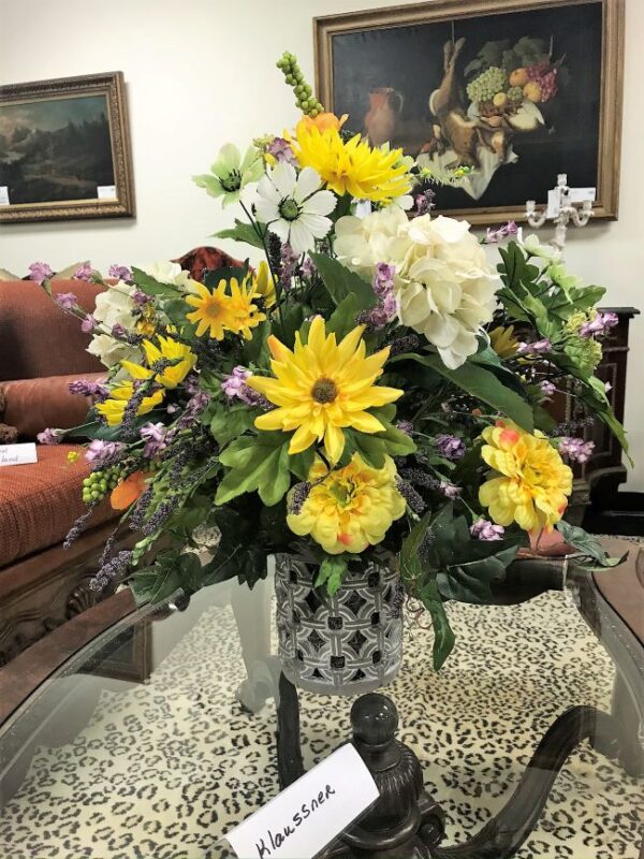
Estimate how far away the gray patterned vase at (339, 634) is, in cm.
66.7
